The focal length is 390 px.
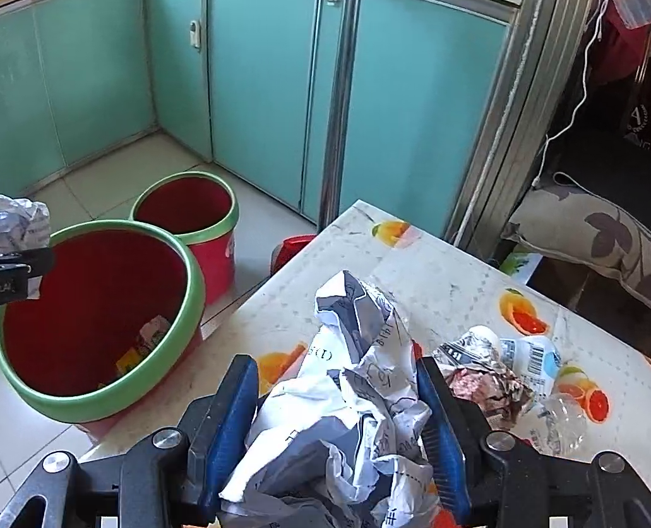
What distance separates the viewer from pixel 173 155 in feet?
4.589

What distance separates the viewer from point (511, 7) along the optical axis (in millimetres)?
485

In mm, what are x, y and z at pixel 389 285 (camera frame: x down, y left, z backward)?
(24, -71, -431)

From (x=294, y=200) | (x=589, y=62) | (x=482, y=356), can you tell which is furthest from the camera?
(x=294, y=200)

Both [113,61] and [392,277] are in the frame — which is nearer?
[392,277]

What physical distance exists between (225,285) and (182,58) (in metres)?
0.801

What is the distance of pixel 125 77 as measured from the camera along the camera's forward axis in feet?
4.079

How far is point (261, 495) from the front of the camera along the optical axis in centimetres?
7.5

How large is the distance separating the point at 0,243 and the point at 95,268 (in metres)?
0.274

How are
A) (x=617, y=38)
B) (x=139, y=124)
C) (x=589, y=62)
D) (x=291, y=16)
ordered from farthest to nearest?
(x=139, y=124) > (x=291, y=16) > (x=589, y=62) > (x=617, y=38)

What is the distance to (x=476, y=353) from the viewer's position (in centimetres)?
32.1

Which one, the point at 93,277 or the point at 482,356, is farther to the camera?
the point at 93,277

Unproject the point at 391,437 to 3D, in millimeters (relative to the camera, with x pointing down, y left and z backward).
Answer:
(39, -15, -81)

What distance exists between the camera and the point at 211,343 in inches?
14.18

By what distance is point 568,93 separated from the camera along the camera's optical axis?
547mm

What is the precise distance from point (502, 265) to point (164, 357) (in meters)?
0.703

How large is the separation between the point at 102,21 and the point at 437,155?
1.233 meters

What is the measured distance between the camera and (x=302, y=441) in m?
0.083

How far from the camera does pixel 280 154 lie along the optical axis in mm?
1072

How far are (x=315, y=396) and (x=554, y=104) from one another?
420 millimetres

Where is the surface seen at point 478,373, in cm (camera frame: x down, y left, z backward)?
(8.1, -11.3, -26.4)

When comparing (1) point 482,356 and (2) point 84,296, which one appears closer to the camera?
(1) point 482,356

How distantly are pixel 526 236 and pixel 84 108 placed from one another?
4.860 ft
